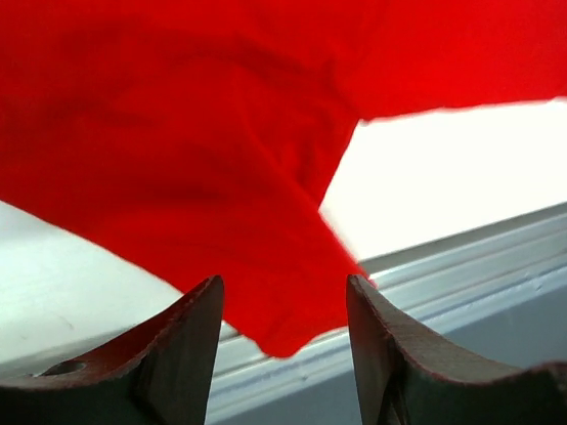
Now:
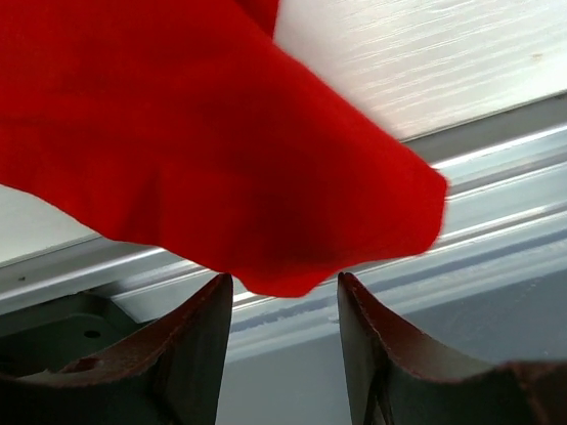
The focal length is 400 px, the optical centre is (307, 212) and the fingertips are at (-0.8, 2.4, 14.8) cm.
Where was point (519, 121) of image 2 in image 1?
[407, 255]
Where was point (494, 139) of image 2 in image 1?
[395, 264]
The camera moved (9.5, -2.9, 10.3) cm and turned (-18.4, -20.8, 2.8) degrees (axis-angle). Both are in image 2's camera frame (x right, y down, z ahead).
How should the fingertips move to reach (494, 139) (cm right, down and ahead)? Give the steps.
Match in image 1: (395, 264)
Lens distortion: small
Corrected for the turn = (395, 264) rotated by (18.4, 20.8, -2.8) degrees = (572, 121)
Shift in x = 572 − 494 = 78 px
Pixels from centre = 572 − 307 = 265 px
Depth = (focal length × move right − pixels from centre × move ahead) / shift = (400 × 9.5 − 265 × 10.3) / 78 = (3800 − 2729.5) / 78 = 1070.5 / 78 = 13.7 cm
Right of the camera = (x − centre x) × depth / focal length = (494 − 307) × 13.7 / 400 = 6.4 cm
Down from the camera = (y − centre y) × depth / focal length = (139 − 212) × 13.7 / 400 = -2.5 cm
From the fingertips = (right, down, depth) − fingertips = (6.4, -2.5, 13.7) − (-0.8, 2.4, 14.8) = (7.2, -4.9, -1.1) cm
Between the fingers? no
